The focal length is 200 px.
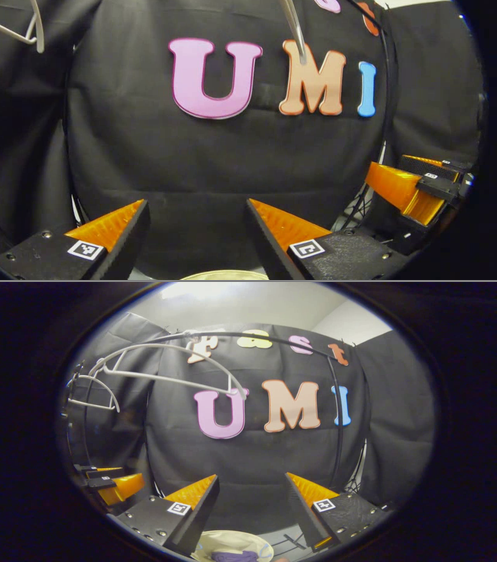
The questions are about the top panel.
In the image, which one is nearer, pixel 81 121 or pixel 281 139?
pixel 81 121

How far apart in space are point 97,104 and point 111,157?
0.196 metres

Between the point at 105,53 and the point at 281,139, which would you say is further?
the point at 281,139

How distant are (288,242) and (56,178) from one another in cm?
65.1

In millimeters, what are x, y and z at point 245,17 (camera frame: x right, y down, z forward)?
(19, -463, 541)

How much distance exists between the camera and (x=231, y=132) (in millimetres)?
636

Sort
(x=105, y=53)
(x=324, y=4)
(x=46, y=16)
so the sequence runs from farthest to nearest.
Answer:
(x=324, y=4) → (x=105, y=53) → (x=46, y=16)

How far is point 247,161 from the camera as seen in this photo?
0.679 metres

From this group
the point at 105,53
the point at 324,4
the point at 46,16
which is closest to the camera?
the point at 46,16

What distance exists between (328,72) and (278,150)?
385mm

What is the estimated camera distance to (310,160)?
748 mm

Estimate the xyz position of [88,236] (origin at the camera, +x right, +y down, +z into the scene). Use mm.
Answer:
(-79, 65, 67)

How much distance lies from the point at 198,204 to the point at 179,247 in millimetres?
294

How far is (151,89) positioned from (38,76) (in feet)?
1.161

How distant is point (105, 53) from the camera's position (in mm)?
425

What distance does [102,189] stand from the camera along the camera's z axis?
491mm

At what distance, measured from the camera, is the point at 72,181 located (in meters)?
0.435

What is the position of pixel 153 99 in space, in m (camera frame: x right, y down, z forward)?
(-0.285, -0.135, 0.522)

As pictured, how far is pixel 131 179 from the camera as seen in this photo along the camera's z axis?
53.5 cm

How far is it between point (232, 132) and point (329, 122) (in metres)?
0.397

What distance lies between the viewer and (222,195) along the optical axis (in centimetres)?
66.7

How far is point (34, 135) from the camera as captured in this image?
27.0cm

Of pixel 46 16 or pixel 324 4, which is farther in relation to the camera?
pixel 324 4
